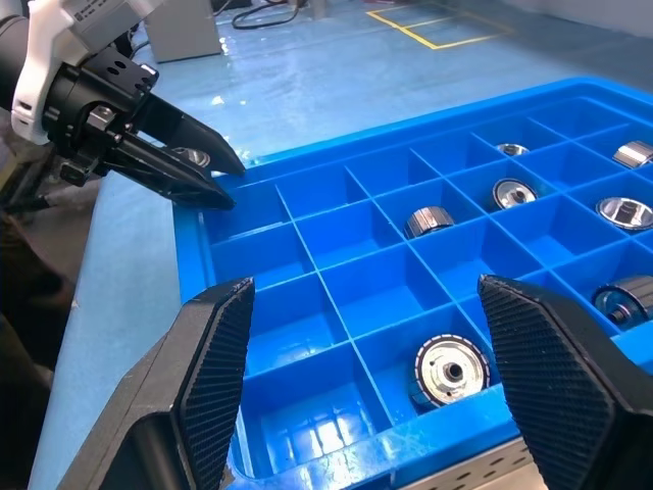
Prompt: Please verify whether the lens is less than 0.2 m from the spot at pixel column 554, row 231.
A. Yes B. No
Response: B

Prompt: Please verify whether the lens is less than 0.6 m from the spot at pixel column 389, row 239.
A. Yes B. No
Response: A

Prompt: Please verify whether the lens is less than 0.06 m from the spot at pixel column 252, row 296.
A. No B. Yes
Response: A

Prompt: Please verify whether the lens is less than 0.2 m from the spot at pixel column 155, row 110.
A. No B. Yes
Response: A

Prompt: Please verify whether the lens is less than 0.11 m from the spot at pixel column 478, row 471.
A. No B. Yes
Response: A

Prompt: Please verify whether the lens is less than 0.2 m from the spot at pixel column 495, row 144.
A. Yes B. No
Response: B

